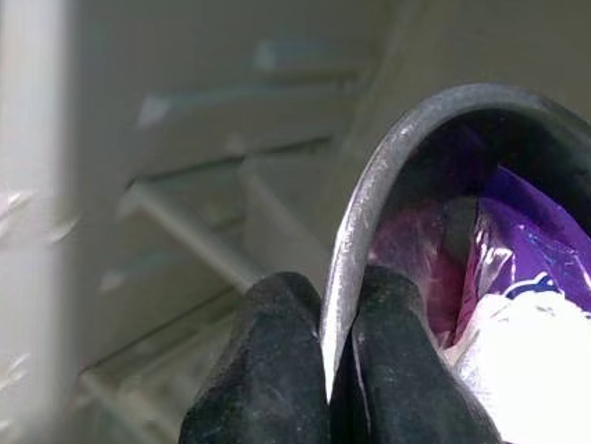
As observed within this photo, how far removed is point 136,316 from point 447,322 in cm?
34.1

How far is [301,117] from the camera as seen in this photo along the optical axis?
43.8 cm

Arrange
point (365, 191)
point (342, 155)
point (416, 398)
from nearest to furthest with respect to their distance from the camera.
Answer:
point (416, 398) → point (365, 191) → point (342, 155)

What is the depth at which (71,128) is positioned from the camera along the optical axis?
0.280m

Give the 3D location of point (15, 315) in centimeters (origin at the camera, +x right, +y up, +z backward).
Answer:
(-16.6, -5.5, -32.5)

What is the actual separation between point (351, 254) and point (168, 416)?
34.4 centimetres

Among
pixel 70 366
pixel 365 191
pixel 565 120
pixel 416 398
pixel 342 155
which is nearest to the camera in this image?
pixel 416 398

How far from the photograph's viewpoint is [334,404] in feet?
0.234

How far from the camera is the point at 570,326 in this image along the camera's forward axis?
11.1 centimetres

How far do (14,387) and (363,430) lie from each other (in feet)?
1.211

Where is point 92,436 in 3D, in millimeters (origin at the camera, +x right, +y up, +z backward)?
(-164, -173, -437)

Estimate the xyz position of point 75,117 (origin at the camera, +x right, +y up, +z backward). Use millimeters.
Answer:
(-109, 52, -278)

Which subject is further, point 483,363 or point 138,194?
point 138,194

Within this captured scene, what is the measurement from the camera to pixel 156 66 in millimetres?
302

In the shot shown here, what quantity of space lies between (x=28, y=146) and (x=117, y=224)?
9.1cm

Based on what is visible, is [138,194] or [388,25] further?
[388,25]

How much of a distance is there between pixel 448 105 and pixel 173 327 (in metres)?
0.390

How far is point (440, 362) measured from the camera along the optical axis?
2.67 inches

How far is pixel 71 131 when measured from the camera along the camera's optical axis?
281 millimetres

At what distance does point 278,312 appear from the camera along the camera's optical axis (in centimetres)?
7.2

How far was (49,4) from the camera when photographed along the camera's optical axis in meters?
0.237

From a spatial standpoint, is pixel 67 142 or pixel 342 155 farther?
pixel 342 155

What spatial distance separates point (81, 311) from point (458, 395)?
0.350 metres
